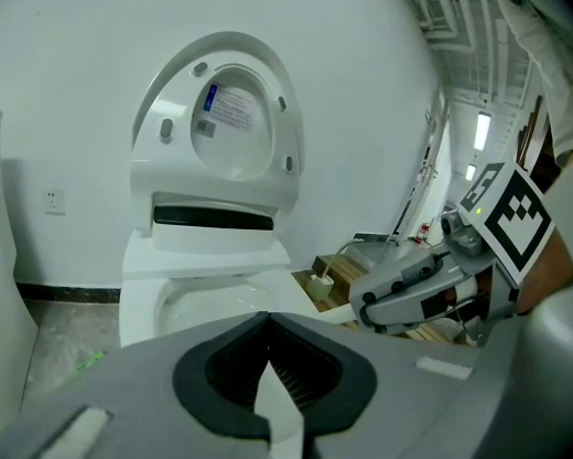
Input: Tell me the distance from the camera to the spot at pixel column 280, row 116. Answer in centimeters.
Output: around 39.2 cm
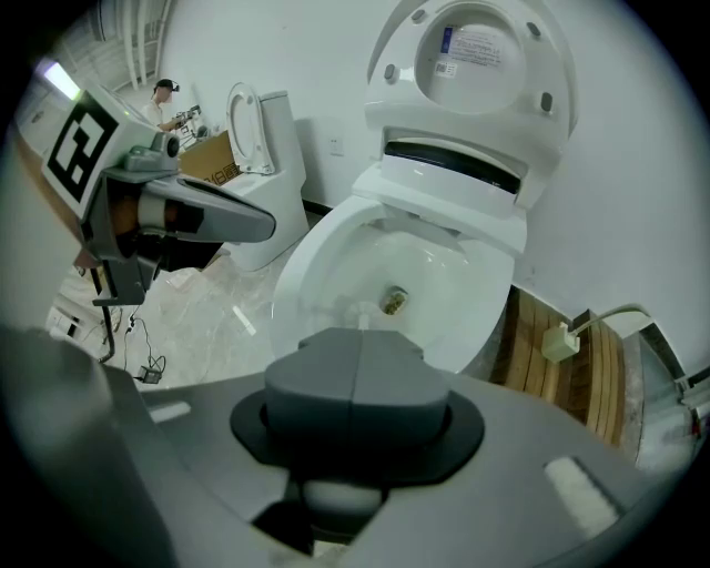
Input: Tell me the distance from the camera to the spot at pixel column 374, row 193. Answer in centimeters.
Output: around 36.5 cm
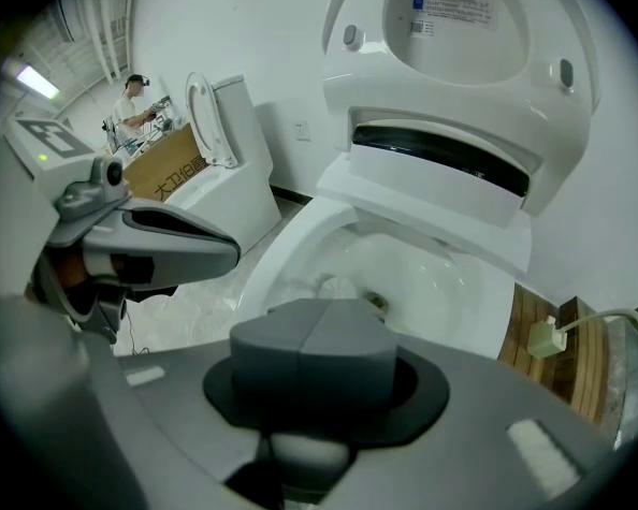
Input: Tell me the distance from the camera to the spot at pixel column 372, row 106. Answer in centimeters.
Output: around 18.6 cm
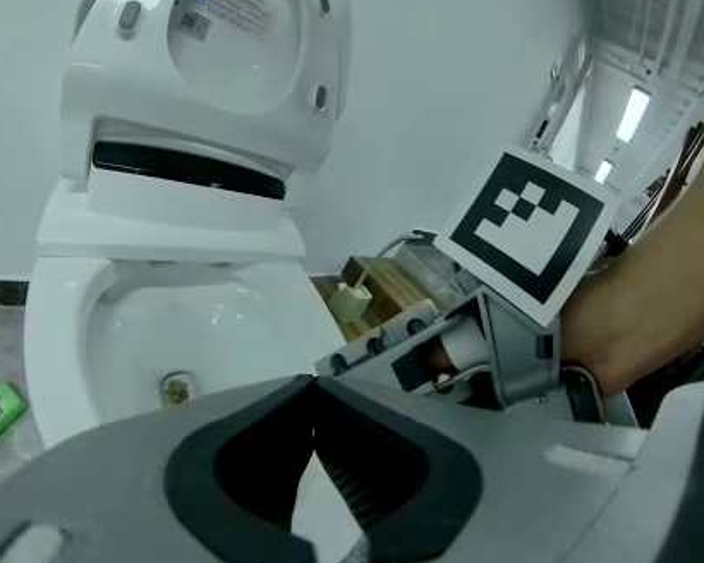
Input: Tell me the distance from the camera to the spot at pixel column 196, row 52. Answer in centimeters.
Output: around 24.6 cm
